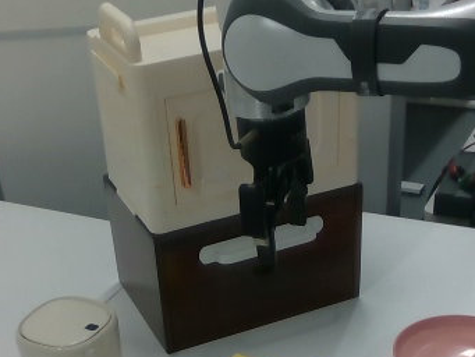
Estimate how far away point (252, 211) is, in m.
0.92
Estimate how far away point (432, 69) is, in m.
0.66
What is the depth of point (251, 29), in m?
0.72
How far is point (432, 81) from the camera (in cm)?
66.8
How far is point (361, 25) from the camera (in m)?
0.68
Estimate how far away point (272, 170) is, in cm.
93.0
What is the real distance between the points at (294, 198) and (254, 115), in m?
0.17
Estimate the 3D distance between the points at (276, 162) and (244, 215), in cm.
6.7
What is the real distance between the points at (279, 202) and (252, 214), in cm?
3.9
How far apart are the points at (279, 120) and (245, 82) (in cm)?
16.4
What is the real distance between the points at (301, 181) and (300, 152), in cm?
6.9
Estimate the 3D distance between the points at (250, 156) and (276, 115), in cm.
5.6
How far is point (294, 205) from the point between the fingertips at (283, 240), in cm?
5.0
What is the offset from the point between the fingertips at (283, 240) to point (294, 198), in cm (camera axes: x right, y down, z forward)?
1.5, -5.1, 1.4
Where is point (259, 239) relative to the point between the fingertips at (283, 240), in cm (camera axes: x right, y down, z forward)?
-3.2, 0.2, -5.6
